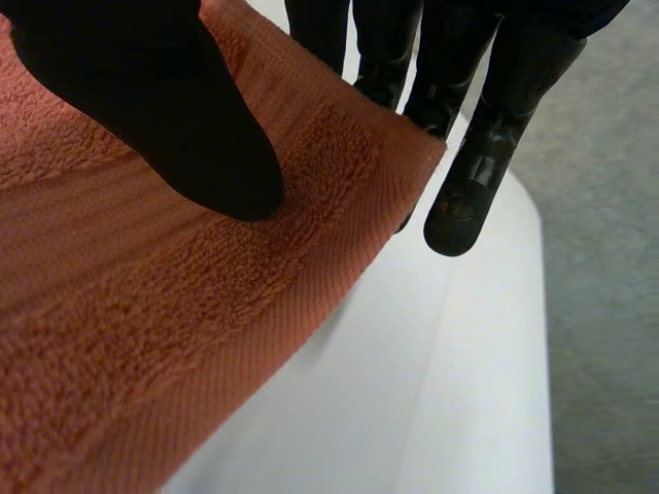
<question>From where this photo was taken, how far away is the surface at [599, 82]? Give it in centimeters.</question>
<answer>48.3 cm</answer>
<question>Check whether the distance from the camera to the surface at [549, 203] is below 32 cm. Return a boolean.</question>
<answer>false</answer>
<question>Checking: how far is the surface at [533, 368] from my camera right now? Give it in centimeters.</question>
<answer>33.0 cm</answer>
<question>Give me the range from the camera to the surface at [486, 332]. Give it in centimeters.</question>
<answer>30.7 cm</answer>
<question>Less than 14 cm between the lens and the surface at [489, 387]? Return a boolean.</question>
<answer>false</answer>
